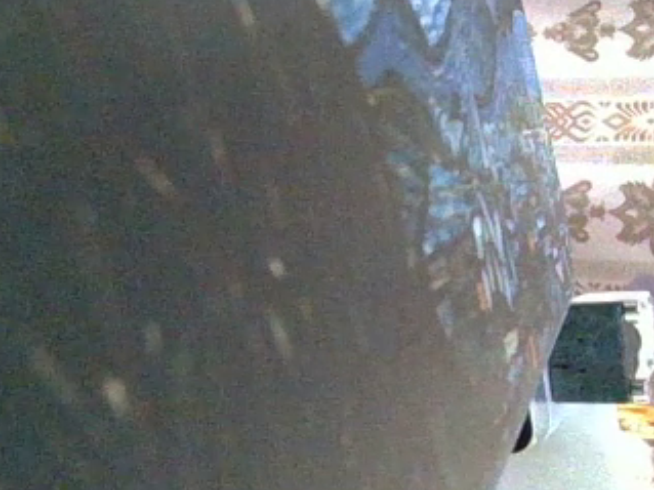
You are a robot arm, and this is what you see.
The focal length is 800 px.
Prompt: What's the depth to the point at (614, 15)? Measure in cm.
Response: around 65.4 centimeters

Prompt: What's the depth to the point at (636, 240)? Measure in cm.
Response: around 64.8 centimeters

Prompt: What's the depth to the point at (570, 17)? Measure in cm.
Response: around 66.3 centimeters

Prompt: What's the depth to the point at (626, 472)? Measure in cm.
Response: around 19.6 centimeters

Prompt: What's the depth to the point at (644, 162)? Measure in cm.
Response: around 64.7 centimeters

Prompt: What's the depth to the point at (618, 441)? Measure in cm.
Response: around 19.6 centimeters

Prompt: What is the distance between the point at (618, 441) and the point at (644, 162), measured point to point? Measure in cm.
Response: around 49.5 centimeters

